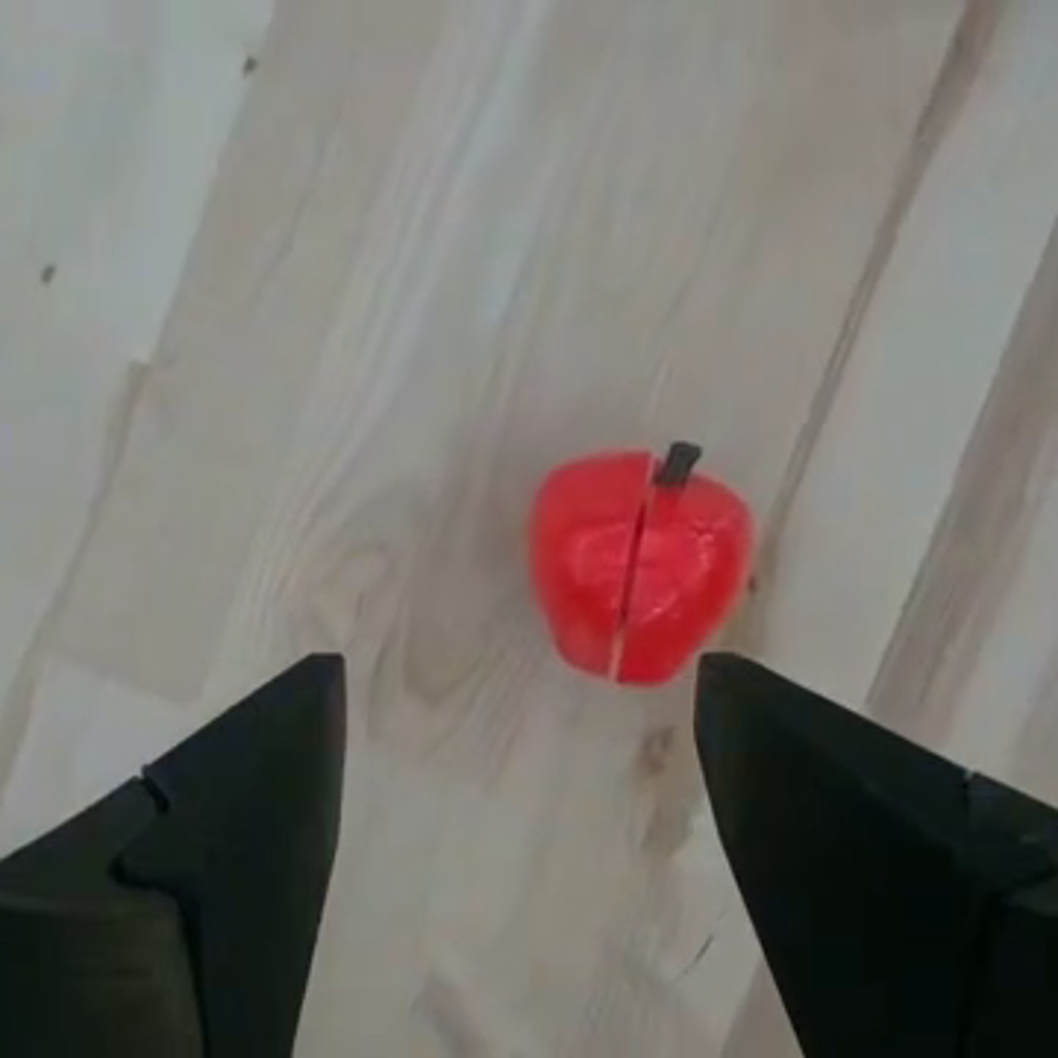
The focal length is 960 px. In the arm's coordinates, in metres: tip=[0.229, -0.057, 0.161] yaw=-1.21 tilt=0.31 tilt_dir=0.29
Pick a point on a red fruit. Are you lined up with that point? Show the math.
Red fruit: pixel (642, 533)
Going straight down, the gripper lands at: (467, 581)
Offset right in the image ≈ 0.040 m
Offset up in the image ≈ 0.016 m
Image right, in the arm's axes = (cos(yaw), sin(yaw)) = (cos(-1.21), sin(-1.21)) = (0.353, -0.936)
Image up, in the arm's axes = (-sin(yaw), cos(yaw)) = (0.936, 0.353)
Move = offset right · image right + offset up · image up = 0.040 · (0.353, -0.936) + 0.016 · (0.936, 0.353) = (0.029, -0.032) m
Target = tip + move = (0.229, -0.057) + (0.029, -0.032) = (0.258, -0.089) m
Length of the move = √(0.029² + (-0.032)²) = 0.043 m
Lined up (within 0.02 m)? 0.043 ≥ 0.02, so no
